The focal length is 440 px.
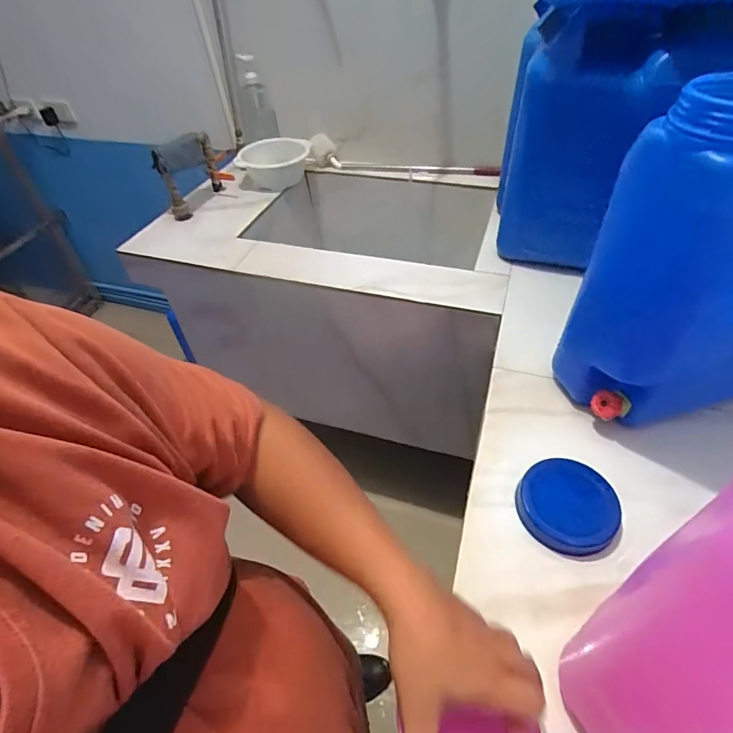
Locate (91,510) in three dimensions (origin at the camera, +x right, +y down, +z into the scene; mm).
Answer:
(-129, 68, 204)

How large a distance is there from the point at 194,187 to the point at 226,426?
1148mm

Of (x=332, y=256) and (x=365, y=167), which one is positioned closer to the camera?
(x=332, y=256)

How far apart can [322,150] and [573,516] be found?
46.28 inches

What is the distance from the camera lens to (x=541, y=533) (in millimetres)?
545

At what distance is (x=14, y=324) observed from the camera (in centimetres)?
22.2

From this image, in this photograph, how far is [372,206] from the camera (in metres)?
1.358

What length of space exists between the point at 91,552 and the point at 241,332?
1.038m

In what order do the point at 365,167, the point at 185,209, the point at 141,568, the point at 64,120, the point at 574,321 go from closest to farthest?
the point at 141,568 → the point at 574,321 → the point at 185,209 → the point at 365,167 → the point at 64,120

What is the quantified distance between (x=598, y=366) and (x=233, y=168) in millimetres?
1137

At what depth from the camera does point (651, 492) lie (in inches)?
22.41

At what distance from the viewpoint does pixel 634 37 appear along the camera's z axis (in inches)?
25.63

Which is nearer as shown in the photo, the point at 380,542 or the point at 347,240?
the point at 380,542

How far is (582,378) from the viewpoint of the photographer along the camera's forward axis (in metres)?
0.633

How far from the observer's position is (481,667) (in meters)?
0.339

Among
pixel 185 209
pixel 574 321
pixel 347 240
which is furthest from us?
pixel 347 240

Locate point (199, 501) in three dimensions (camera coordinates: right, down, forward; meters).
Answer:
(-0.102, 0.082, 0.266)

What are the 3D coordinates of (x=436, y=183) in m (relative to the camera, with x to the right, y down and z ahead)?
(0.202, -0.531, 1.265)

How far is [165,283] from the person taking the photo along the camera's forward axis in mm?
1100

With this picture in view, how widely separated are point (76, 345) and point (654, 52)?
2.785 ft

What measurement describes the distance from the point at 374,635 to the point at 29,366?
1.257 metres

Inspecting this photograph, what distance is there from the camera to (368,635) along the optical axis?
1207 millimetres

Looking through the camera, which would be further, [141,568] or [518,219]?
[518,219]
